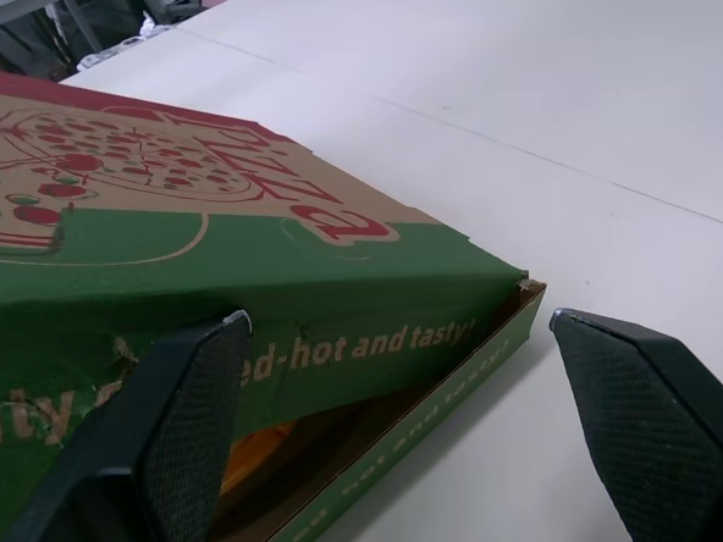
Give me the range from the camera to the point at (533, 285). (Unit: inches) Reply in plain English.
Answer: Looks like 6.8 inches.
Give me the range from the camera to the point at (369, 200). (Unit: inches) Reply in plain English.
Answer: Looks like 7.9 inches.
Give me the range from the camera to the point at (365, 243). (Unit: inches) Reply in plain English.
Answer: Looks like 5.8 inches.
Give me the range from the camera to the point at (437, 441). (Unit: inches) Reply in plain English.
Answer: Looks like 7.1 inches.
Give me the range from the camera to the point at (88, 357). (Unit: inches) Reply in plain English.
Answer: Looks like 3.3 inches.
